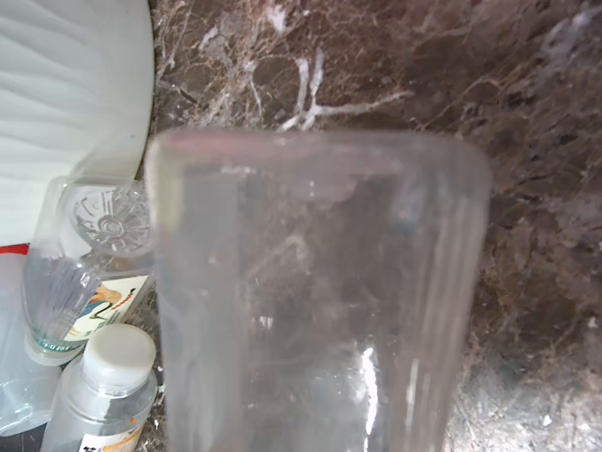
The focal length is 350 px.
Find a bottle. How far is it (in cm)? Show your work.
Position in the image: (105, 397)
Endpoints: (51, 417), (135, 445)
Apparent size = √((135 - 51)² + (445 - 417)²) = 89 px
Actual size ≈ 5.3 cm
Depth = focal length × actual size / apparent size = 350 × 5.3 / 89 = 20.8 cm
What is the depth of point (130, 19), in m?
0.20
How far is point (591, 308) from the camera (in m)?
0.12
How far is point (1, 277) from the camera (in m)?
0.28
